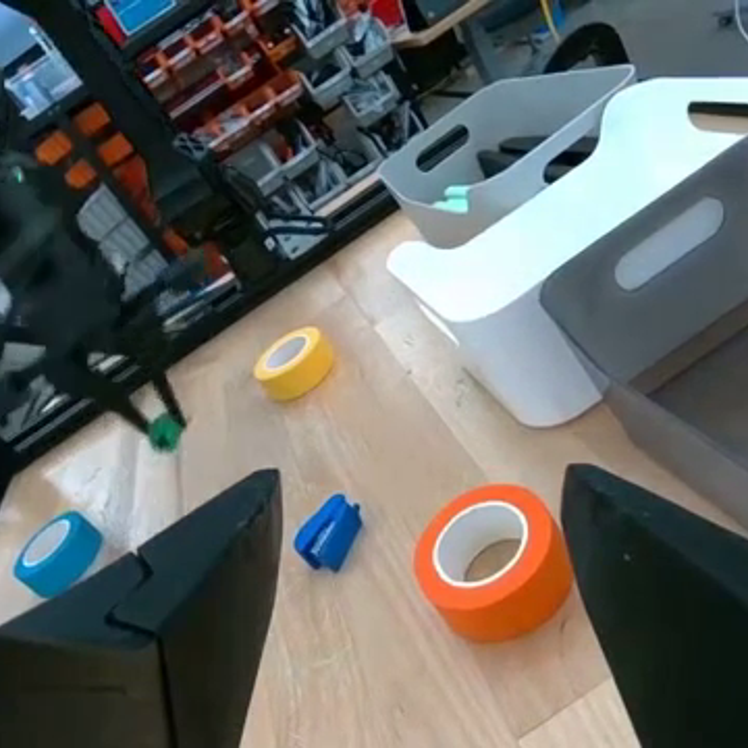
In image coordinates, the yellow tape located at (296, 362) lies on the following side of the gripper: left.
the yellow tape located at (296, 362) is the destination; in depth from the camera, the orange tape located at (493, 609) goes farther
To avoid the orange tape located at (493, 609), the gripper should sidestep left.
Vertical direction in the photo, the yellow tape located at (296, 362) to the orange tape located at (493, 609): down.
